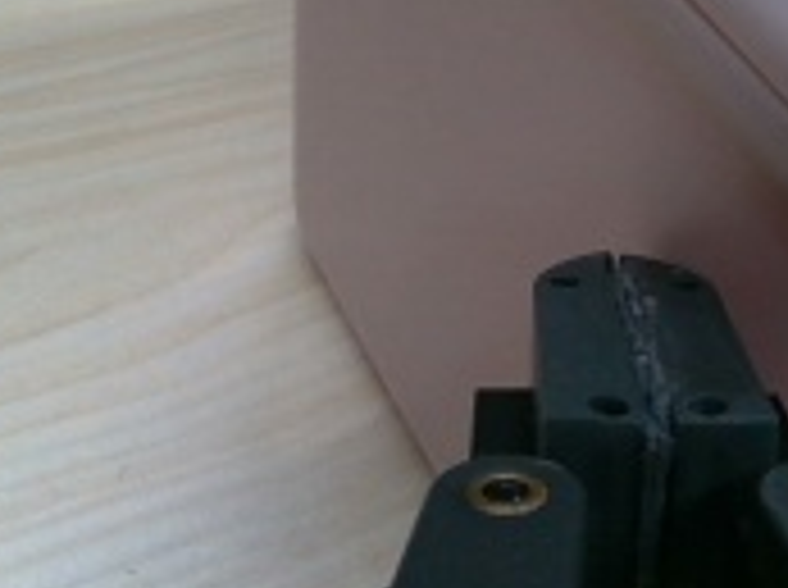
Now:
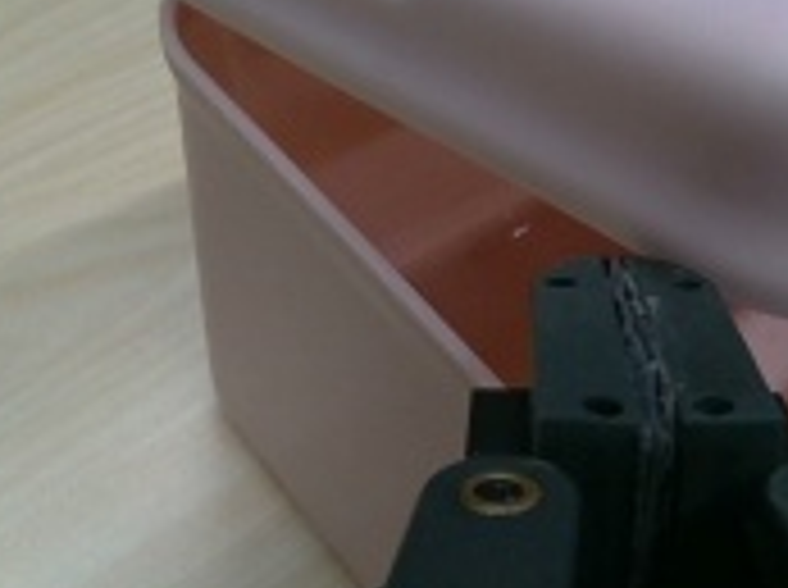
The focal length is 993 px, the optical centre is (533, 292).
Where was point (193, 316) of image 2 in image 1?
out of view
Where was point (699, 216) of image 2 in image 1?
moved
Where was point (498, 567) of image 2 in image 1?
on the gripper
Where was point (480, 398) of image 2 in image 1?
on the gripper
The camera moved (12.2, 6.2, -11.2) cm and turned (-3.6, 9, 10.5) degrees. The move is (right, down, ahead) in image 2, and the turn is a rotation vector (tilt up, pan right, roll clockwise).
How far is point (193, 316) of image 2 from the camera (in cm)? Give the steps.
In image 1: out of view, so can't triangulate
Estimated depth ≈ 28.9 cm
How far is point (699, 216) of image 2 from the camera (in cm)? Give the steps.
In image 1: it moved, so can't triangulate
Estimated depth ≈ 9.9 cm
